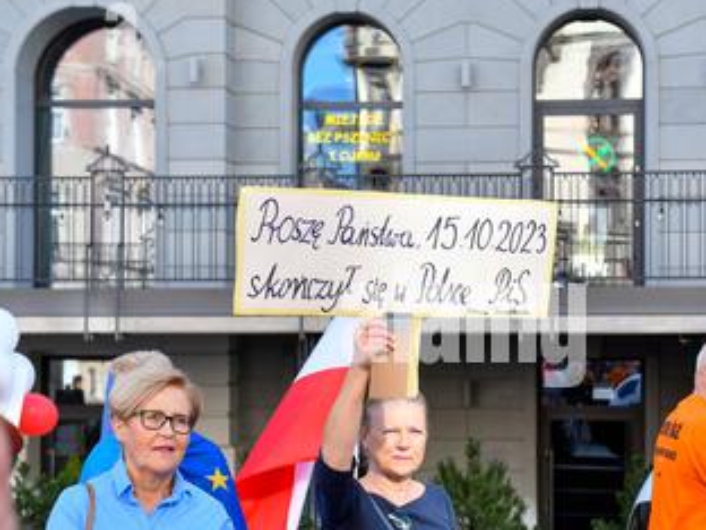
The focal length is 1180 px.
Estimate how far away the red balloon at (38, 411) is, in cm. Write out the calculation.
Edges: (37, 392), (37, 437)
Actual span ~ 21.0 cm
Span in the image = 437 - 392 = 45 px
Distance = focal length * actual span / span in the image = 1180 * 21.0 / 45 = 550.7 cm
